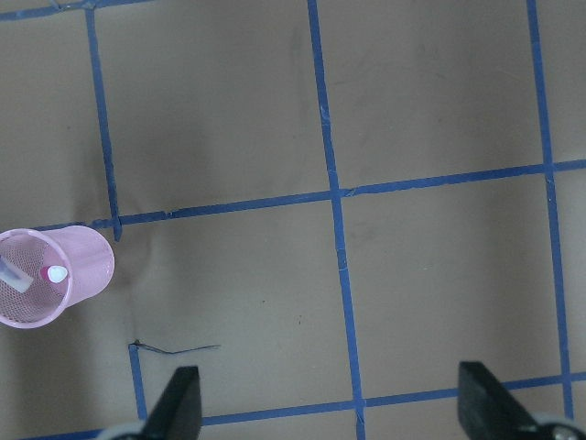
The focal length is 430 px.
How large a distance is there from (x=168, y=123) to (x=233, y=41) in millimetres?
114

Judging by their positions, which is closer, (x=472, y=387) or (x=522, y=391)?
(x=472, y=387)

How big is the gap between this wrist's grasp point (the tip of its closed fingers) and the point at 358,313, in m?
0.330

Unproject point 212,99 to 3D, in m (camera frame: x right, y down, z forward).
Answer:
(-0.091, -0.133, 0.470)

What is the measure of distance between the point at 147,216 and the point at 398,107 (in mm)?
304

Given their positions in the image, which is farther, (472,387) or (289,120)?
(289,120)

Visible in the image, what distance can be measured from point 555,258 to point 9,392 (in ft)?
2.100

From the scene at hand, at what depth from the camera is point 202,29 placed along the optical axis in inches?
18.38

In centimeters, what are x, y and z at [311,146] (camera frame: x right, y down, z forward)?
(1.9, -8.2, 47.2)

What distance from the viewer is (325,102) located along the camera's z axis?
470mm

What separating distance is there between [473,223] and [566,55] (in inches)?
8.27

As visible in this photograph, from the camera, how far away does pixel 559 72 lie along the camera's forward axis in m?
0.467

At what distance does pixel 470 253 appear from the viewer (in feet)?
1.565

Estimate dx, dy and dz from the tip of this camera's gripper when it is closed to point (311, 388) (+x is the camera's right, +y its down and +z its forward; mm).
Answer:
(7, 134, 325)

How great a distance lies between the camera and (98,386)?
48.6 centimetres

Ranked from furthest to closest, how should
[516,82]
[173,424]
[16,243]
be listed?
[516,82] → [16,243] → [173,424]

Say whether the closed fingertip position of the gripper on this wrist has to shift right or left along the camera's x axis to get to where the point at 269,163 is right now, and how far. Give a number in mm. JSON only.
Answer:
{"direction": "left", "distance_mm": 40}

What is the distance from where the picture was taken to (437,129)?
47.1cm

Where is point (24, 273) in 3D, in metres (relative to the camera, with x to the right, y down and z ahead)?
(-0.270, 0.053, 0.423)

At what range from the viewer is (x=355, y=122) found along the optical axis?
471 mm

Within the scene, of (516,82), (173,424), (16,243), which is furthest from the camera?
(516,82)

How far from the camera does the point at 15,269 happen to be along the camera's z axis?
0.419 metres

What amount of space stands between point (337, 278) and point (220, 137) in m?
0.204

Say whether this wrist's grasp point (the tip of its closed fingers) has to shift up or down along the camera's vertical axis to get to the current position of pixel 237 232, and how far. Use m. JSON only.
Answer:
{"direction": "up", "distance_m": 0.044}

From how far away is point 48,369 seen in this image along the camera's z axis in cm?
48.5

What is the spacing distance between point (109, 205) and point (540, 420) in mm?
547

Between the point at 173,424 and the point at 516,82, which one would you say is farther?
the point at 516,82
